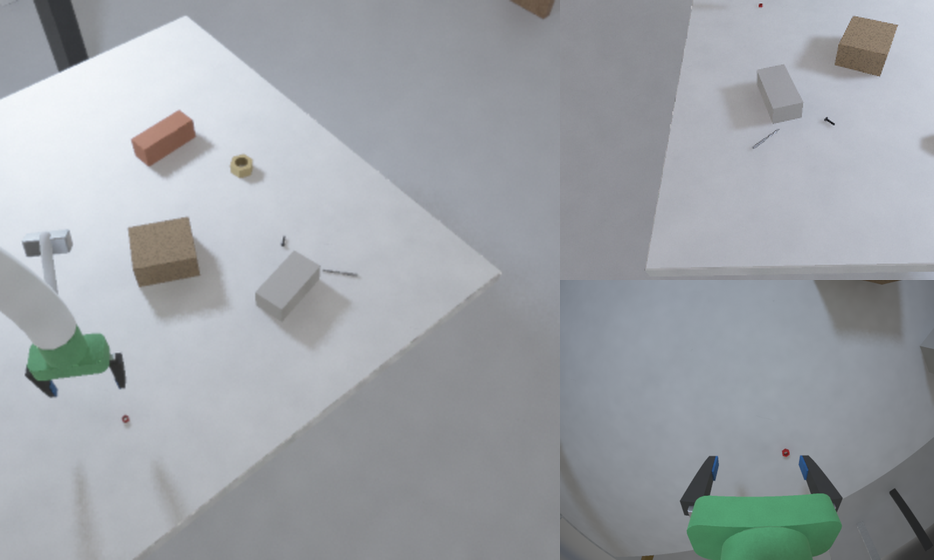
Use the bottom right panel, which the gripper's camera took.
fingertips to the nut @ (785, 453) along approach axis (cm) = 6
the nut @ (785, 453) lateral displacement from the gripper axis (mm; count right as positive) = +40
